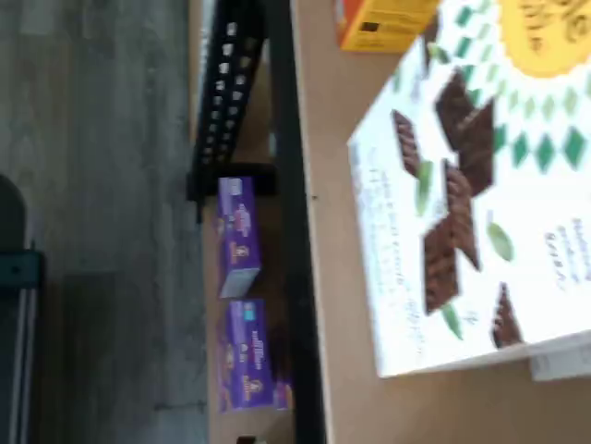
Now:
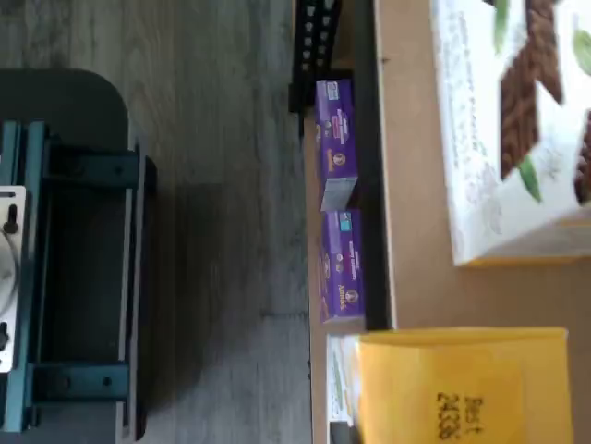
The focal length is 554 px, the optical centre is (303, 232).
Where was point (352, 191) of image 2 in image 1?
[254, 279]
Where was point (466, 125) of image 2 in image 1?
[390, 262]
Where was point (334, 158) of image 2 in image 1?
[238, 250]
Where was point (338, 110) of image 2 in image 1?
[241, 205]
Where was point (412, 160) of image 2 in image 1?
[341, 284]
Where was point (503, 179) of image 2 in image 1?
[428, 315]
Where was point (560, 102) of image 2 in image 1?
[478, 268]
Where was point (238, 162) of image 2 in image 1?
[133, 249]
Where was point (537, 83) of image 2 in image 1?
[457, 250]
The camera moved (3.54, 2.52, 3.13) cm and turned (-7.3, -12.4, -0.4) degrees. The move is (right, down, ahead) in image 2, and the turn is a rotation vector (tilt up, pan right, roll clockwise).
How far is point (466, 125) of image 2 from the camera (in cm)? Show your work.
Same point in image 1: (390, 262)
Lens distortion: small
Without the rotation = (390, 262) rotated by (7.3, 12.4, 0.4) degrees = (520, 192)
Parallax in y = 192 - 125 = 67 px
Pixels from centre = 192 - 232 = -40 px
Depth = (focal length · move down - pixels from centre · move ahead) / parallax = (554 · 2.52 - (-40) · 3.13) / 67 = (1396.08 - (-125.2)) / 67 = 1521.28 / 67 = 22.7 cm
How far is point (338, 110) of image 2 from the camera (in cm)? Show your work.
Same point in image 1: (241, 205)
Lens distortion: small
Without the rotation = (241, 205) rotated by (7.3, 12.4, 0.4) degrees = (362, 133)
Parallax in x = 362 - 338 = 24 px
Pixels from centre = 362 - 303 = 59 px
Depth = (focal length · move right - pixels from centre · move ahead) / parallax = (554 · 3.54 - 59 · 3.13) / 24 = (1961.16 - 184.67) / 24 = 1776.49 / 24 = 74.0 cm
